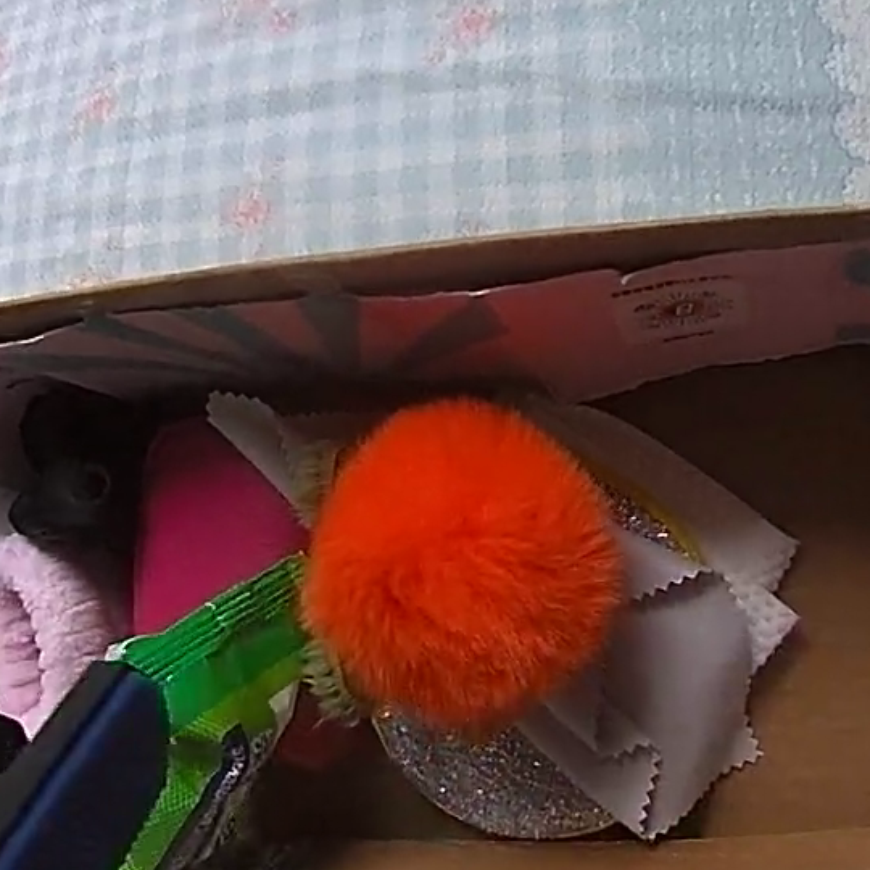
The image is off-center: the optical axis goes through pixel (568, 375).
Where in 3D space is the green packet, relative to the camera? Use the camera axes x right, y down, z forward and give the answer in cm.
Answer:
(-8.2, 6.5, 22.0)
Give the orange pompom's coordinates in the camera frame, in cm, with axes x right, y down, z forward.
Answer:
(-2.4, 3.4, 20.3)
